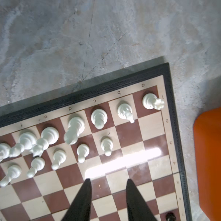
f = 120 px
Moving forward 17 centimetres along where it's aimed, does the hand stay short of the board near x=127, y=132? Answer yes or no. No.
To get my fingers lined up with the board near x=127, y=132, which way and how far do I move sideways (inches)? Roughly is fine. 1 inch right.
